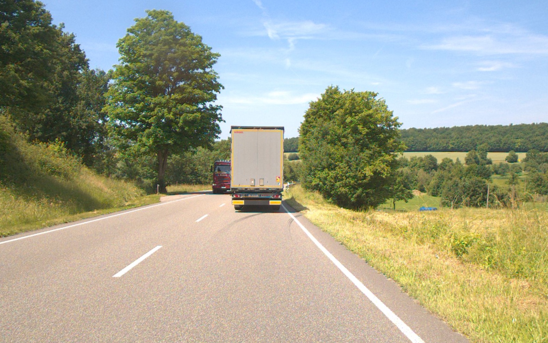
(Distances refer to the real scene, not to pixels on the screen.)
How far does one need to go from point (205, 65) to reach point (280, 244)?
1889 inches

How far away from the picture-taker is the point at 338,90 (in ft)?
197

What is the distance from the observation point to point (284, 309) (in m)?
6.64

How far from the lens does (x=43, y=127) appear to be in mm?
56348

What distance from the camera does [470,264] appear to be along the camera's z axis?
10141mm

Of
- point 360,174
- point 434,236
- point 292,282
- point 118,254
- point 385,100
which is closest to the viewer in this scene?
point 292,282

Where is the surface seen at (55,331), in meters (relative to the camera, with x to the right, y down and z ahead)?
(-2.18, 1.52, 5.59)

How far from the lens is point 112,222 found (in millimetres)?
19311

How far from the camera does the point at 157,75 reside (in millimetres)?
58069

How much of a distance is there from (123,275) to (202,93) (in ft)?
163

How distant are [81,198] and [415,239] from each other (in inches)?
881

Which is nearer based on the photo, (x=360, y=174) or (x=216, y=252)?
(x=216, y=252)

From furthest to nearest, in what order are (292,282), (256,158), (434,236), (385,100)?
1. (385,100)
2. (256,158)
3. (434,236)
4. (292,282)

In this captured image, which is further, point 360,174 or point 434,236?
point 360,174

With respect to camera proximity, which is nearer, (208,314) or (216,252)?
(208,314)

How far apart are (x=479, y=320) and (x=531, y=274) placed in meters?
3.08

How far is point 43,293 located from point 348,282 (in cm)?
429

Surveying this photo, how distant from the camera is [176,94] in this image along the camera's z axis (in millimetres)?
57157

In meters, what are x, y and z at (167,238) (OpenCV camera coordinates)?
(-2.74, 1.64, 14.51)

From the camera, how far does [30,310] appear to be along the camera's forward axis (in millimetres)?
6455

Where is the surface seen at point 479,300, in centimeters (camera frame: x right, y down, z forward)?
(246, 148, 673)

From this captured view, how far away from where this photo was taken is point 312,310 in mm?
6641

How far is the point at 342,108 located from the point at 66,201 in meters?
34.1
